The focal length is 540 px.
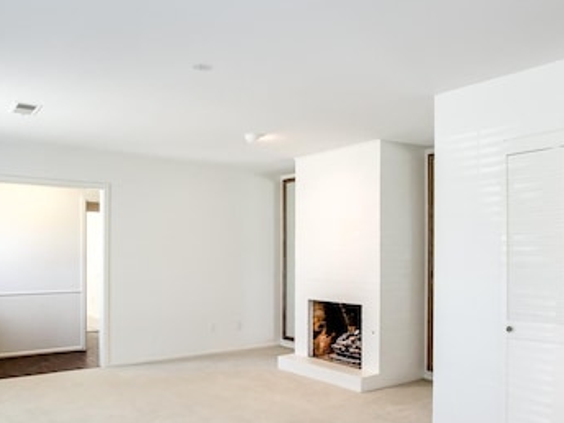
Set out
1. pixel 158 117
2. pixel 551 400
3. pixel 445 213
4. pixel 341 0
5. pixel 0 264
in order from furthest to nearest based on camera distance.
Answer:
pixel 0 264
pixel 158 117
pixel 445 213
pixel 551 400
pixel 341 0

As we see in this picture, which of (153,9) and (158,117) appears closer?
(153,9)

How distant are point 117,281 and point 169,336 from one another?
973 millimetres

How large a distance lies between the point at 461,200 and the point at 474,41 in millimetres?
1120

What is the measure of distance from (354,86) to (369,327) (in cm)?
260

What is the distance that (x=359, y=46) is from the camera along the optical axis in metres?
3.10

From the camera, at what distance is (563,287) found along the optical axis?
308 centimetres

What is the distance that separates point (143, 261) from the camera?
21.7 ft

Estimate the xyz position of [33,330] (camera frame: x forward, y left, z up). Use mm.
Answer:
(7383, 3341, -1617)

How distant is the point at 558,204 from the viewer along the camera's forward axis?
3145mm

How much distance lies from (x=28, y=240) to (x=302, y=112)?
480cm

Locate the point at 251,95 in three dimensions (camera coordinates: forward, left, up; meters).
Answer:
(4.07, 0.21, 0.82)

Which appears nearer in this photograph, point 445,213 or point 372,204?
point 445,213

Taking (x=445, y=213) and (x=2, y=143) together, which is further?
(x=2, y=143)

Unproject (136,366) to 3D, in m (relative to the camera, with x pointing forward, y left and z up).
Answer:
(6.26, 1.68, -1.81)

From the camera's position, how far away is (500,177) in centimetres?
348

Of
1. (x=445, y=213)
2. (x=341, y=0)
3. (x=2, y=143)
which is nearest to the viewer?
(x=341, y=0)

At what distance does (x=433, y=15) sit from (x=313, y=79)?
1132 millimetres

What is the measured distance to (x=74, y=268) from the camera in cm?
775

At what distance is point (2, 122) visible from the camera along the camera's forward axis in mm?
4942

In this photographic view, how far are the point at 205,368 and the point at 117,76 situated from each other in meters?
3.63

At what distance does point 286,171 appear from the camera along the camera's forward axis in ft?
25.1

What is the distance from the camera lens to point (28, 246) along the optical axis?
7.49 meters
